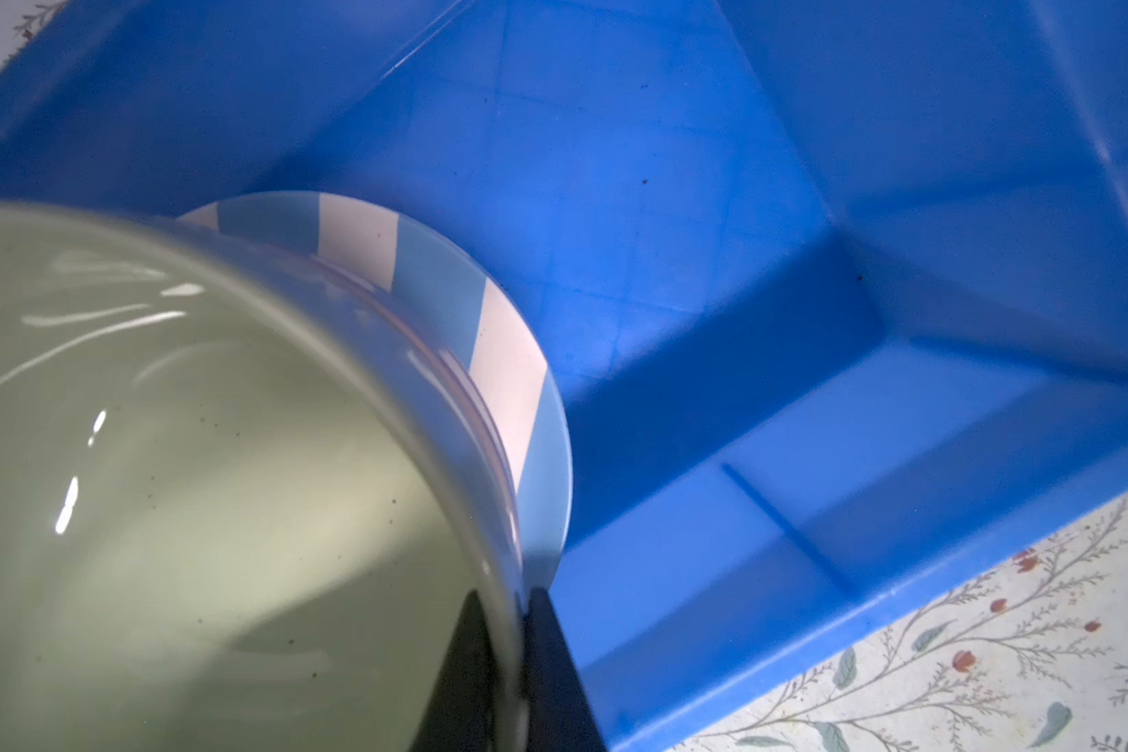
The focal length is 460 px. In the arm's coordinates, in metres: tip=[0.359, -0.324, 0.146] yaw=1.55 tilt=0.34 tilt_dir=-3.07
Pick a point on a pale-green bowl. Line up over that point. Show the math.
Pale-green bowl: at (131, 473)
Where the gripper would land: (507, 463)
Error right in the image ≈ -0.097 m
Error up in the image ≈ 0.017 m (measured in the arm's xy plane; from this camera angle, the point appears below the landing spot)
Image right, in the arm's axes = (cos(yaw), sin(yaw)) = (cos(1.55), sin(1.55)) = (0.021, 1.000)
Image up, in the arm's axes = (-sin(yaw), cos(yaw)) = (-1.000, 0.021)
Move = error right × image right + error up × image up = -0.097 × (0.021, 1.000) + 0.017 × (-1.000, 0.021) = (-0.019, -0.097) m
New position = tip + move = (0.359, -0.324) + (-0.019, -0.097) = (0.340, -0.421) m
Distance to move = √((-0.019)² + (-0.097)²) = 0.099 m
Lined up before the move (within 0.02 m)? 0.099 ≥ 0.02, so no
